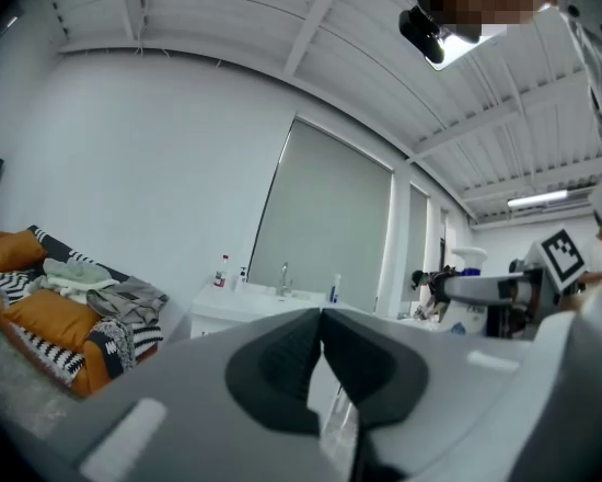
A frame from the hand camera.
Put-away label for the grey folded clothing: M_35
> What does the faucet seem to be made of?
Shiny metal
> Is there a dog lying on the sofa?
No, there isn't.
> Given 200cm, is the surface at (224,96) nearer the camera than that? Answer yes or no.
Yes.
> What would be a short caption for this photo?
Gripper's view of a bright white room
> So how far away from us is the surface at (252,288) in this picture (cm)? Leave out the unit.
112.8
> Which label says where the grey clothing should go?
The grey clothing should go to M_35.
